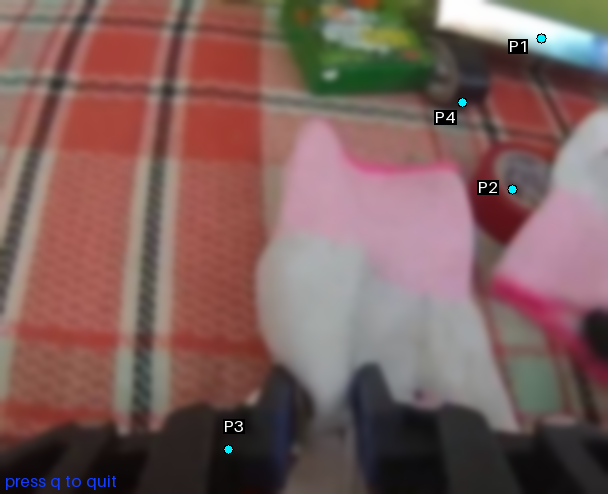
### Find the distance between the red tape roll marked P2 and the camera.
I'd say 0.236 m.

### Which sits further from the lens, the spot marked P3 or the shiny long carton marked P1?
Looks like the shiny long carton marked P1.

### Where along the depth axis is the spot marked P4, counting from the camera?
Approximately 0.276 m.

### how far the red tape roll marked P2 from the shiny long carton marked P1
About 0.113 m apart.

